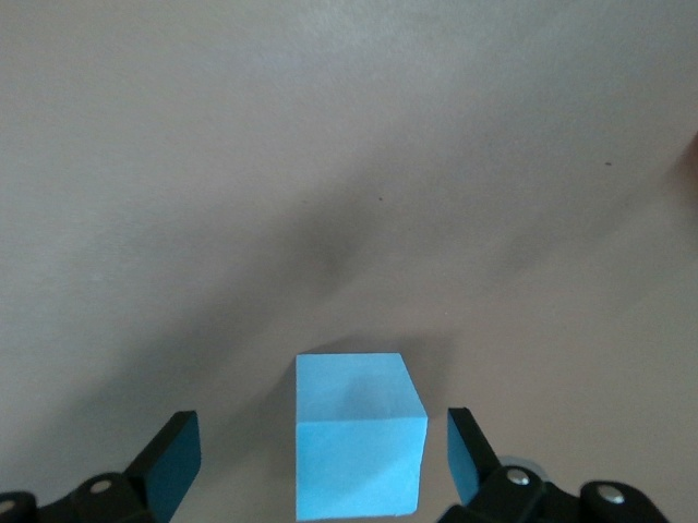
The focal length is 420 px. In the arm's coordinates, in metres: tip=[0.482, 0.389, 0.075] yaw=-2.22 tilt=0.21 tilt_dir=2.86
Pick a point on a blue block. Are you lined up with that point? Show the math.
Blue block: at (360, 411)
Where the gripper would land: (320, 326)
Error right in the picture ~ 0.017 m
Error up in the picture ~ -0.014 m
Picture right, in the arm's axes = (cos(yaw), sin(yaw)) = (cos(-2.22), sin(-2.22)) = (-0.605, -0.797)
Picture up, in the arm's axes = (-sin(yaw), cos(yaw)) = (0.797, -0.605)
Move = error right * picture right + error up * picture up = 0.017 * (-0.605, -0.797) + (-0.014) * (0.797, -0.605) = (-0.021, -0.005) m
Target = tip + move = (0.482, 0.389) + (-0.021, -0.005) = (0.461, 0.384) m
Length of the move = sqrt((-0.021)**2 + (-0.005)**2) = 0.022 m
Lined up (within 0.02 m)? 0.022 >= 0.02, so no
